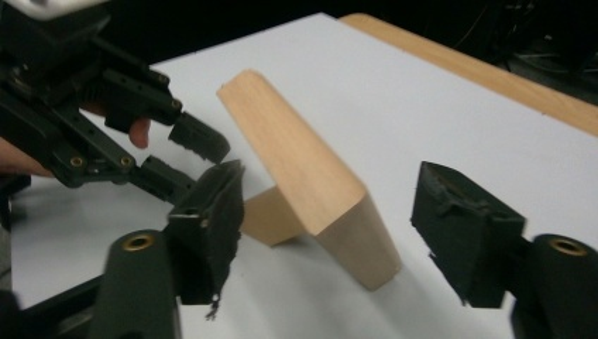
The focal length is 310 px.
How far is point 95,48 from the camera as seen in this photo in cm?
18.7

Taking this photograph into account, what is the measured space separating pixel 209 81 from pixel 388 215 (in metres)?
0.299

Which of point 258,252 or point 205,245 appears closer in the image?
point 205,245

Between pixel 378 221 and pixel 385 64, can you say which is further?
pixel 385 64

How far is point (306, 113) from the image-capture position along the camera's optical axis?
35.6cm

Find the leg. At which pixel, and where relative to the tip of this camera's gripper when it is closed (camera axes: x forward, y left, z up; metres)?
(264,215), offset (0.100, 0.032, -0.025)

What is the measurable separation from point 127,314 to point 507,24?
6.321ft

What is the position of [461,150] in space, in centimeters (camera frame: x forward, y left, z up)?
(30.3, -16.2, 1.9)

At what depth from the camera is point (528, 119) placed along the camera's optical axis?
33.2 cm

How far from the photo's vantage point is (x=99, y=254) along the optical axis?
0.786 ft

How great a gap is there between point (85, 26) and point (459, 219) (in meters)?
0.195

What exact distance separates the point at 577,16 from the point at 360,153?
182.2cm

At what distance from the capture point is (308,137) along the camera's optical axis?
5.73 inches

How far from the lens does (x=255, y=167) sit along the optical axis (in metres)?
0.299

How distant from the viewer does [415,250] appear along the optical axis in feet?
0.757

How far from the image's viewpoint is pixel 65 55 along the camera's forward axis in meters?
0.167

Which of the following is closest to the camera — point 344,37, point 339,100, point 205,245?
point 205,245

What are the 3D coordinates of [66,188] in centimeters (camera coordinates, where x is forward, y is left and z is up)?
(29.0, 22.1, -1.9)
